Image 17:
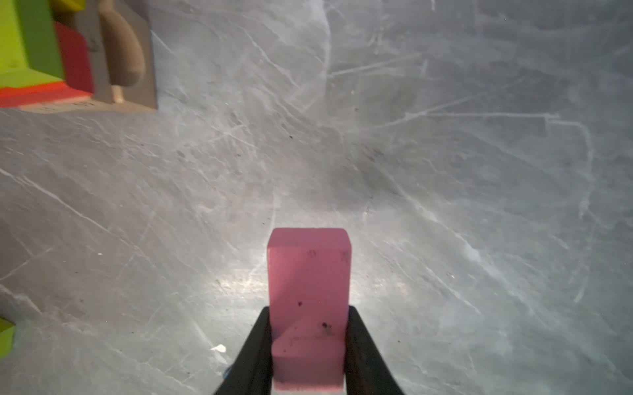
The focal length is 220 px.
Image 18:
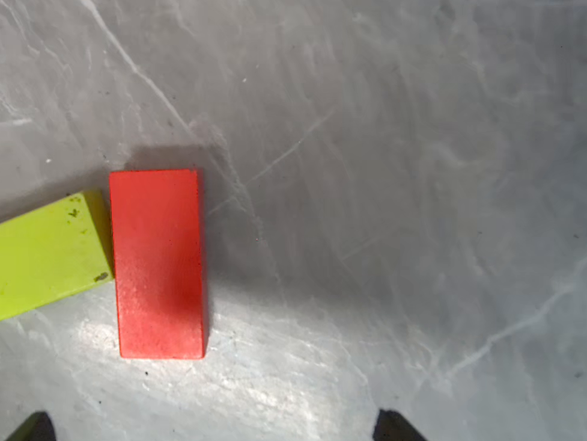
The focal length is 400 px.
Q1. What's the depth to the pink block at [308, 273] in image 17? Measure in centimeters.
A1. Roughly 7.6 cm.

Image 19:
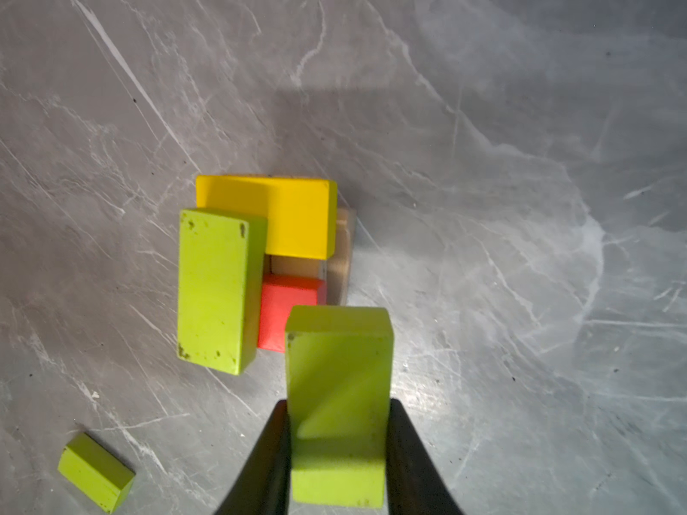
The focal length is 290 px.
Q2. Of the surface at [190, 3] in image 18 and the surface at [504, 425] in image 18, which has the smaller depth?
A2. The surface at [190, 3] in image 18.

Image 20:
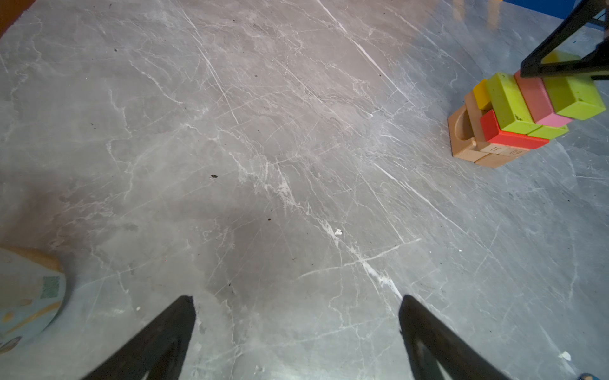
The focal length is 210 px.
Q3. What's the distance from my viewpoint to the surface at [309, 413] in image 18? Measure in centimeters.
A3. Roughly 15.7 cm.

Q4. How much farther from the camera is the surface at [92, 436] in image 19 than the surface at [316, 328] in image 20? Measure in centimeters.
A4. 6.9 cm.

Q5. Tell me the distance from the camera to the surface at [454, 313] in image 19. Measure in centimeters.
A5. Roughly 17.1 cm.

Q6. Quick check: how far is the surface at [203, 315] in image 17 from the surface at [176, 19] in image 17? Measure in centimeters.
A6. Roughly 21.7 cm.

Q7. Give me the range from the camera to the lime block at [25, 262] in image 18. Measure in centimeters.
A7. Roughly 12.5 cm.

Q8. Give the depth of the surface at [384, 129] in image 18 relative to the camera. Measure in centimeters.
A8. Roughly 14.4 cm.

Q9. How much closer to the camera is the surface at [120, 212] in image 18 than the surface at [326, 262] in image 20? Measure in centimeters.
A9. 7.9 cm.

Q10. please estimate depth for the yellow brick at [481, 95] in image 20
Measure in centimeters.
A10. Roughly 24.5 cm.

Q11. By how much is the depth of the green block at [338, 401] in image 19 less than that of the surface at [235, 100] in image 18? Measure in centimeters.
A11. 5.6 cm.

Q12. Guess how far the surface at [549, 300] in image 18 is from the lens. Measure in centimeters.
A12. Roughly 15.8 cm.

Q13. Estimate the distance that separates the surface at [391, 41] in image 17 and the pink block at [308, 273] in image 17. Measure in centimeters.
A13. Roughly 15.3 cm.

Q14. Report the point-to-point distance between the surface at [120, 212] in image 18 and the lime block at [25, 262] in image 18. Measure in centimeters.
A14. Roughly 3.8 cm.

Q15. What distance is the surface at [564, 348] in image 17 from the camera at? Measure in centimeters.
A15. Roughly 16.6 cm.

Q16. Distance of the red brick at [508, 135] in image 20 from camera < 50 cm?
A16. Yes.

